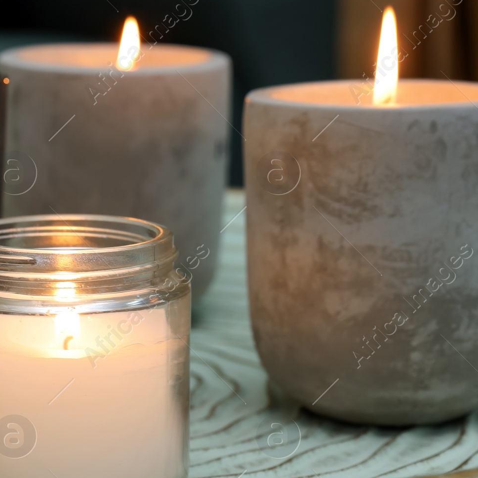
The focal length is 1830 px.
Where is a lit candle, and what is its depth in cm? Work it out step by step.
Pixel: (385, 240)
Edge pixels: (385, 13), (389, 421)
Span in pixels = sqrt((389 - 385)^2 + (421 - 13)^2) = 408 px
Real span: about 11.5 cm
Depth = focal length * real span / span in pixels = 1830 * 11.5 / 408 = 51.6 cm
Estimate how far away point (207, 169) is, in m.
0.61
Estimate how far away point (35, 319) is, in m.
0.47
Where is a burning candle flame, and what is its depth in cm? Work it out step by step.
Pixel: (386, 60)
Edge pixels: (383, 103), (390, 8)
Span in pixels = sqrt((390 - 383)^2 + (103 - 8)^2) = 95 px
Real span: about 2.8 cm
Depth = focal length * real span / span in pixels = 1830 * 2.8 / 95 = 53.9 cm
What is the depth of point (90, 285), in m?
0.47
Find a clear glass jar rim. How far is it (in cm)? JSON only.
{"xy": [63, 255], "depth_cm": 47.0}
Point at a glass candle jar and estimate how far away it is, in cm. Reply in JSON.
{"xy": [64, 359], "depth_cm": 46.1}
